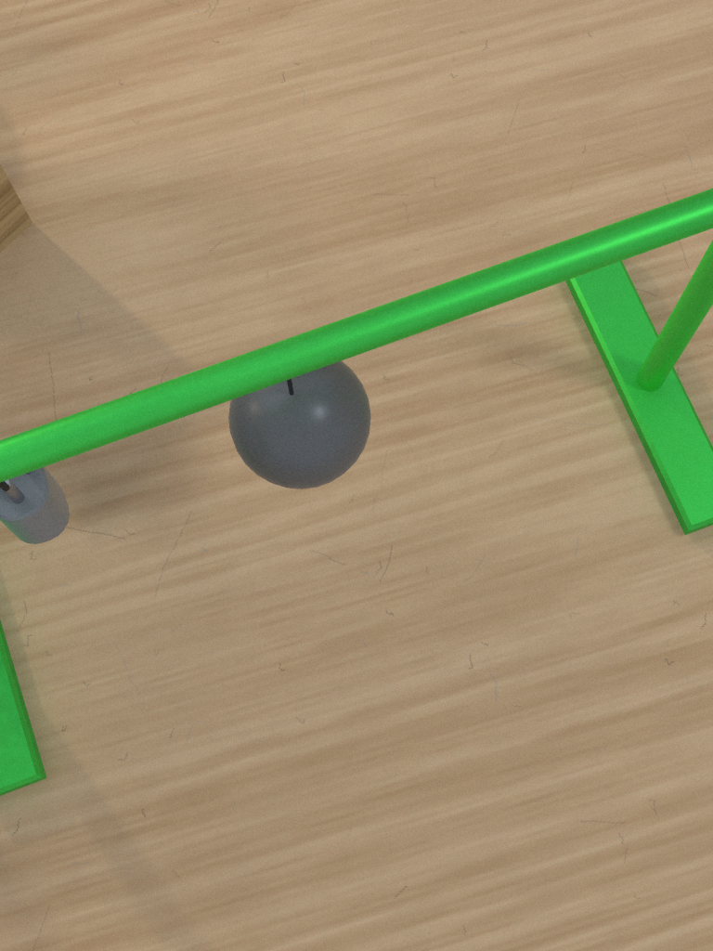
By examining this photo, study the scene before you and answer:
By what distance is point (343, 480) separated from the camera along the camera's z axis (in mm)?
624

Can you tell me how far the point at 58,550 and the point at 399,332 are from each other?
0.875 feet

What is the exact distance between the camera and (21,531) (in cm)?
47.0

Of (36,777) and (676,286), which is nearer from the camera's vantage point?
(36,777)

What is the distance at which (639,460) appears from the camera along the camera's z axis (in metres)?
0.625

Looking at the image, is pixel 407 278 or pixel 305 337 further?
pixel 407 278

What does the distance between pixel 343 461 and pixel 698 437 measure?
0.229m

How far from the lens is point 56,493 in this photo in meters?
0.472

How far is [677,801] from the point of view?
57.6 centimetres

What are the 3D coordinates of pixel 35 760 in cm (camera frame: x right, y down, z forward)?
(-15.2, 13.5, 57.6)

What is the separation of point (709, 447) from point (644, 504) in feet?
0.142

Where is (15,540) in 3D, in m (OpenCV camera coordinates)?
(-0.173, 0.033, 0.618)

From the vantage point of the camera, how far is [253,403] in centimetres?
46.4

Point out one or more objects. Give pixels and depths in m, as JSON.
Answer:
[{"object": "ball", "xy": [303, 427], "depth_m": 0.459}]

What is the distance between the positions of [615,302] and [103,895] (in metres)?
0.389

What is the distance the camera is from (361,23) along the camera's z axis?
27.69 inches

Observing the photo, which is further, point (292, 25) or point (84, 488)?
point (292, 25)

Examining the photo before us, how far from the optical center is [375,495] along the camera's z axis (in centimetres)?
62.2
